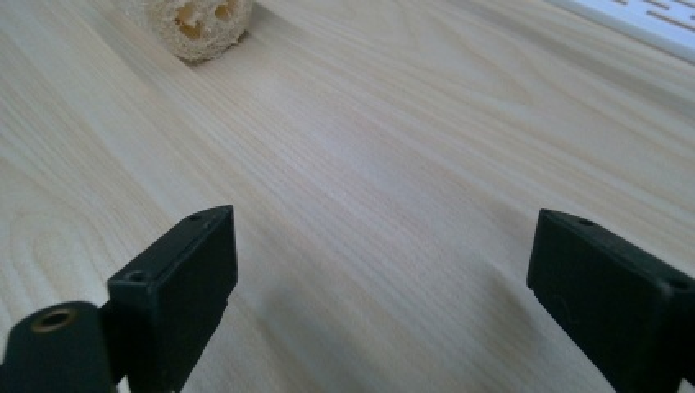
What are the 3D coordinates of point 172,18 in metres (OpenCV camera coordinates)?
(-0.069, -0.072, 0.141)

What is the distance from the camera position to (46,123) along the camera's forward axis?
5.90 inches

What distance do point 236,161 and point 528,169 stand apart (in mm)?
109

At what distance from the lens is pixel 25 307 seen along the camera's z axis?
112mm

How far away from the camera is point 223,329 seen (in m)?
0.11

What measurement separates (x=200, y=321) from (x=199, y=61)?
0.13 metres

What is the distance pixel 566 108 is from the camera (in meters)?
0.14

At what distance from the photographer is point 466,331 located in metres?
0.10

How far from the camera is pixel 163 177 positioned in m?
0.13

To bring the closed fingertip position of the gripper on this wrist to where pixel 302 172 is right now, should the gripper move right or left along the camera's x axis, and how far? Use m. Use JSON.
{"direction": "left", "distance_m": 0.025}

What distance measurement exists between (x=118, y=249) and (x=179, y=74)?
85 mm

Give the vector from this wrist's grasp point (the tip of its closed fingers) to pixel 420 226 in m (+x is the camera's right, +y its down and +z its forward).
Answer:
(0.016, 0.002, 0.007)

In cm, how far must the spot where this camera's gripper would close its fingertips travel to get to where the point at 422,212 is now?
2.0

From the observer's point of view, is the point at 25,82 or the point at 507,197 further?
the point at 25,82

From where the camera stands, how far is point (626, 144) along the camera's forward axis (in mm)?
133

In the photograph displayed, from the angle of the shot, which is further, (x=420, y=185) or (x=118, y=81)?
(x=118, y=81)

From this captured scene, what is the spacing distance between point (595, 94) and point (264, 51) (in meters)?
0.15

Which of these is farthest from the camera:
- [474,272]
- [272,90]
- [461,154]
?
[272,90]

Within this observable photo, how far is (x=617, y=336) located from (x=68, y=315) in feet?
0.32

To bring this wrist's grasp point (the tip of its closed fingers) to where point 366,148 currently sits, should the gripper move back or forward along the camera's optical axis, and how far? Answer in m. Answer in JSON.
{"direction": "forward", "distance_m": 0.025}

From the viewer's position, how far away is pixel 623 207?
121mm

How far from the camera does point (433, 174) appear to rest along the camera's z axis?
0.426ft

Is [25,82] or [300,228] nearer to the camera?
[300,228]

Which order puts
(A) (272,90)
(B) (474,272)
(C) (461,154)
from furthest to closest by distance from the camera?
(A) (272,90)
(C) (461,154)
(B) (474,272)

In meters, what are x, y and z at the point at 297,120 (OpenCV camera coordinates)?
(-0.020, -0.031, 0.145)

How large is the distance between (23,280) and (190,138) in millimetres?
72

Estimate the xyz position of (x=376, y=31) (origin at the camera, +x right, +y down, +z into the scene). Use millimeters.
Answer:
(15, -80, 171)
